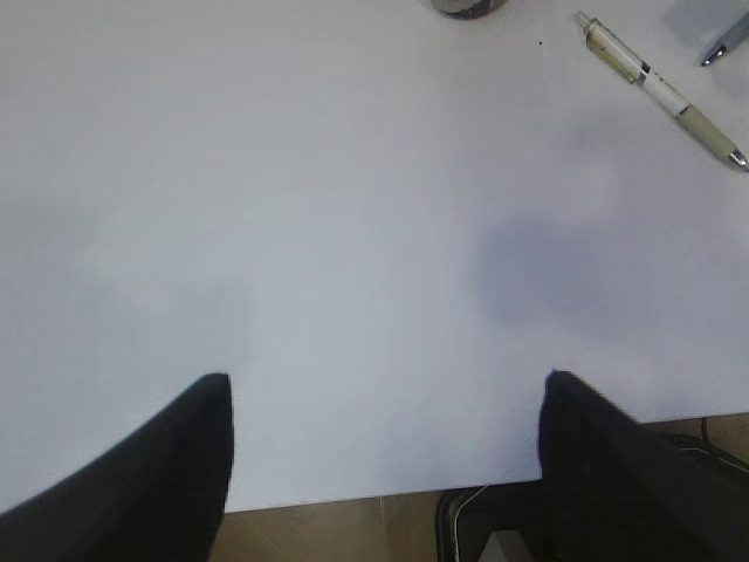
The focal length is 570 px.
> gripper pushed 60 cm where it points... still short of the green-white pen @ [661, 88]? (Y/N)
N
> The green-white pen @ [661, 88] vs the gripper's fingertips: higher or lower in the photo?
higher
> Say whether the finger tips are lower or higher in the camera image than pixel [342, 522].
higher
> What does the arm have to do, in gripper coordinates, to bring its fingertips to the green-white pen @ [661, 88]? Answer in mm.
179 mm to the right, 43 mm up and 286 mm forward
